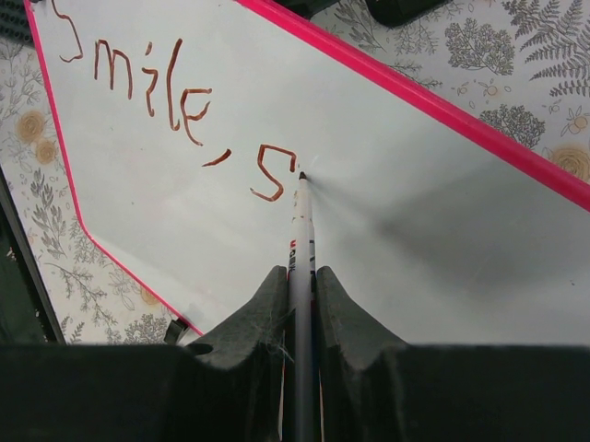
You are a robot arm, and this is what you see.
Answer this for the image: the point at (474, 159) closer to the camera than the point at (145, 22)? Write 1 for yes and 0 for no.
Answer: 1
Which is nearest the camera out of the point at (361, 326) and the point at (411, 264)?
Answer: The point at (361, 326).
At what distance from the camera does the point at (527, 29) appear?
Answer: Roughly 36.9 cm.
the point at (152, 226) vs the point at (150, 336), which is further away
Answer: The point at (150, 336).
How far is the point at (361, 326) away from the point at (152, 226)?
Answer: Roughly 25.0 cm.
